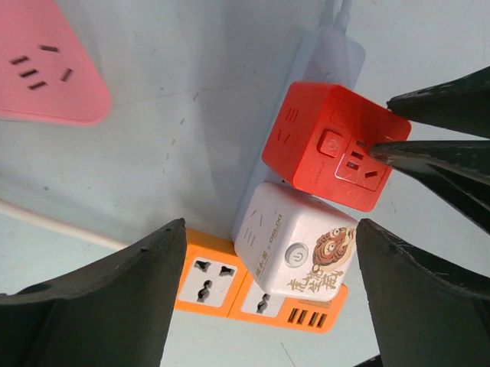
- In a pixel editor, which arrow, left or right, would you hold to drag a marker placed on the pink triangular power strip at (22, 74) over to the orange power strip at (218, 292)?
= right
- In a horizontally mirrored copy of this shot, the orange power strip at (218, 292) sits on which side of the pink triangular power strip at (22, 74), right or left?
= left
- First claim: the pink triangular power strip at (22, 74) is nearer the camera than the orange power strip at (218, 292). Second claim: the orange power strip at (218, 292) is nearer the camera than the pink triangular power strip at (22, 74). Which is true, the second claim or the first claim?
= the first claim
